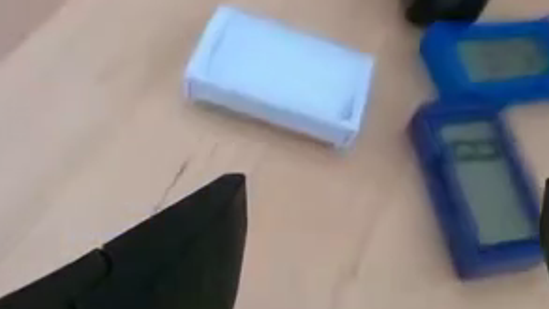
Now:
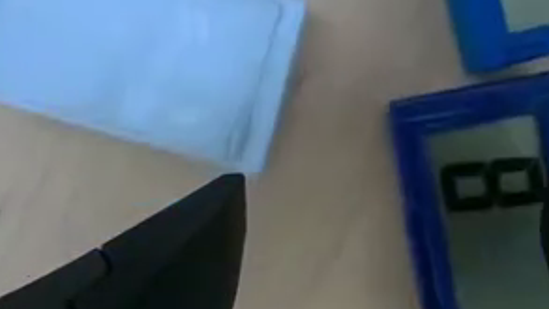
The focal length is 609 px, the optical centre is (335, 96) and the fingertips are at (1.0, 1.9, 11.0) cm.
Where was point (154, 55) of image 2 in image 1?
[302, 72]
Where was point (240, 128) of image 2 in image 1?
[347, 108]
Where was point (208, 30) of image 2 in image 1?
[329, 65]
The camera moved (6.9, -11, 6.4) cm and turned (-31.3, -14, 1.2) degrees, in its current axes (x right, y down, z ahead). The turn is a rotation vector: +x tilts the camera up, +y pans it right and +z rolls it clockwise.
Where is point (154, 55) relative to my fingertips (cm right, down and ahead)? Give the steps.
Same point in image 1: (302, 72)
Lens distortion: small
Corrected for the turn = (302, 72) rotated by (31.3, 14, -1.2) degrees = (460, -315)
Parallax in y = -315 - 55 = -370 px
Pixels from centre = -315 - 96 = -411 px
Depth = (focal length * move down - pixels from centre * move ahead) / parallax = (609 * (-11) - (-411) * 6.4) / (-370) = (-6699 - (-2630.4)) / (-370) = -4068.6 / (-370) = 11.0 cm
Right of the camera = (x - centre x) * depth / focal length = (154 - 335) * 11.0 / 609 = -3.3 cm
Down from the camera = (y - centre y) * depth / focal length = (55 - 96) * 11.0 / 609 = -0.7 cm
From the fingertips = (right, down, depth) - fingertips = (-3.3, -0.7, 11.0) - (1.0, 1.9, 11.0) = (-4.3, -2.6, 0.0) cm
Between the fingers? no
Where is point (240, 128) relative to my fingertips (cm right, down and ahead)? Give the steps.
Same point in image 1: (347, 108)
Lens distortion: small
Corrected for the turn = (347, 108) rotated by (31.3, 14, -1.2) degrees = (515, -269)
Parallax in y = -269 - 128 = -397 px
Pixels from centre = -269 - 96 = -365 px
Depth = (focal length * move down - pixels from centre * move ahead) / parallax = (609 * (-11) - (-365) * 6.4) / (-397) = (-6699 - (-2336)) / (-397) = -4363 / (-397) = 11.0 cm
Right of the camera = (x - centre x) * depth / focal length = (240 - 335) * 11.0 / 609 = -1.7 cm
Down from the camera = (y - centre y) * depth / focal length = (128 - 96) * 11.0 / 609 = 0.6 cm
From the fingertips = (right, down, depth) - fingertips = (-1.7, 0.6, 11.0) - (1.0, 1.9, 11.0) = (-2.7, -1.3, 0.0) cm
Between the fingers? maybe
